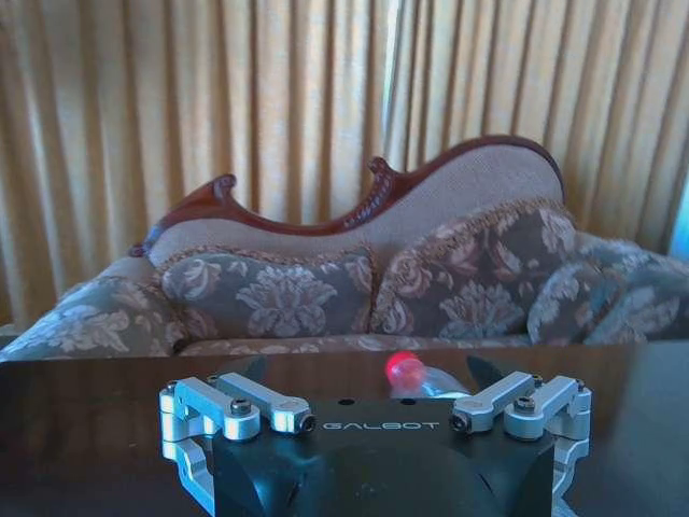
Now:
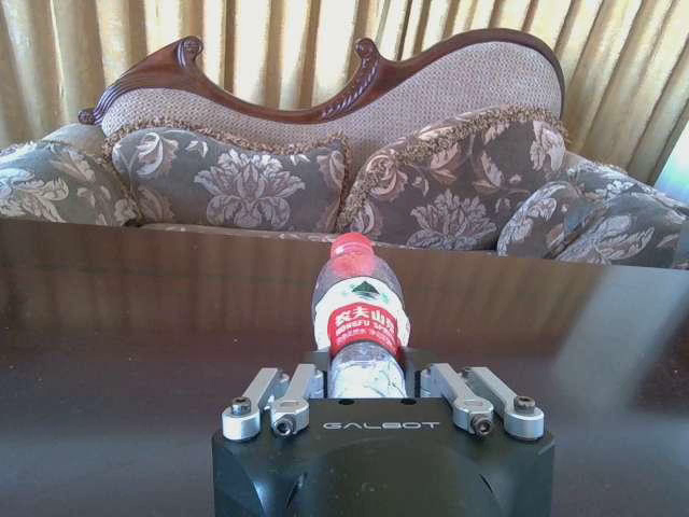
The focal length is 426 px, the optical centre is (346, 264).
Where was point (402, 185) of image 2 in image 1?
[427, 282]
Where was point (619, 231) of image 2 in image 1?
[645, 303]
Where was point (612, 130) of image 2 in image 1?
[614, 206]
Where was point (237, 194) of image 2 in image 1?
[275, 306]
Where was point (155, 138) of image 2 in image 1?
[200, 264]
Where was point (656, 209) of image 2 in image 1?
[675, 279]
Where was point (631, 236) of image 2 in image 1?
[658, 307]
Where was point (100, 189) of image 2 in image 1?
[153, 314]
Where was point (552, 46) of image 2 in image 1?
[541, 142]
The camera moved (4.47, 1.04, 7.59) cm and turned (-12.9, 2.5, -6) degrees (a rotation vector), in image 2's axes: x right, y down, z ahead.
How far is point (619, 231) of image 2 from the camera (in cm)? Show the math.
In image 1: (645, 303)
Lens distortion: small
Corrected for the turn = (645, 303) rotated by (12.9, -2.5, 6) degrees = (617, 236)
Parallax in y = 236 - 231 = 5 px, too small to triangulate
Estimated depth: about 102.8 cm
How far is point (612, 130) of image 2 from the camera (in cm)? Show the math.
In image 1: (614, 206)
Lens distortion: small
Corrected for the turn = (614, 206) rotated by (12.9, -2.5, 6) degrees = (611, 136)
Parallax in y = 136 - 130 = 6 px, too small to triangulate
Estimated depth: about 230.9 cm
